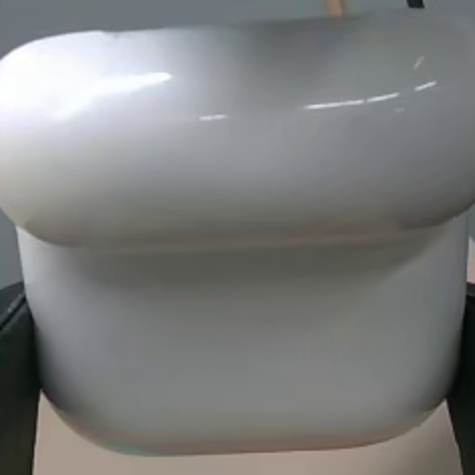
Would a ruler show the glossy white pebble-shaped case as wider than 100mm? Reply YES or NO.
NO
